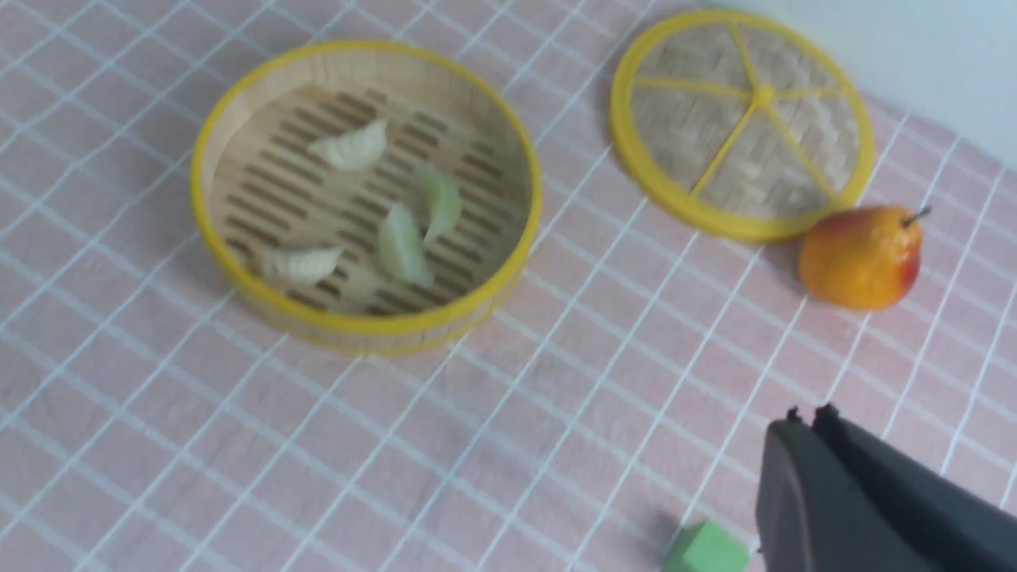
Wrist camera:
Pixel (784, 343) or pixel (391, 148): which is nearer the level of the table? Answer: pixel (784, 343)
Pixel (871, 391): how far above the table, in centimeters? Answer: about 0.0 cm
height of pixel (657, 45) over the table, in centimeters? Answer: about 1.8 cm
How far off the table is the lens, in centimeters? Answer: about 48.3 cm
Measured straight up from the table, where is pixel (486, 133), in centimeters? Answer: about 2.9 cm
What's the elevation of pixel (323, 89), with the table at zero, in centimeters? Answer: about 3.0 cm
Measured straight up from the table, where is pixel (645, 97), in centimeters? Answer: about 2.0 cm
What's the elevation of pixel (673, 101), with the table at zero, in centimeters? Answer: about 2.2 cm
